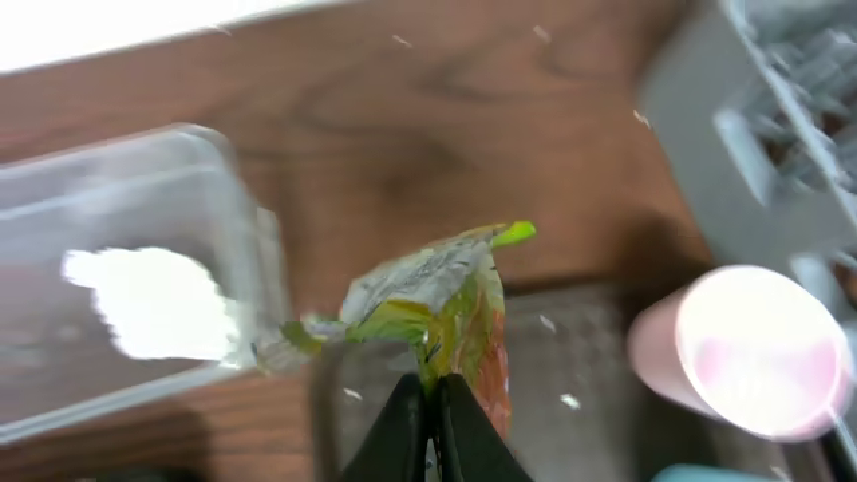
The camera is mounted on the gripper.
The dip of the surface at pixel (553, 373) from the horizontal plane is 0 deg.
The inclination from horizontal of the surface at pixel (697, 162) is 87 deg.
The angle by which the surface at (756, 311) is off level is 3 deg.
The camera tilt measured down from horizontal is 73 deg.
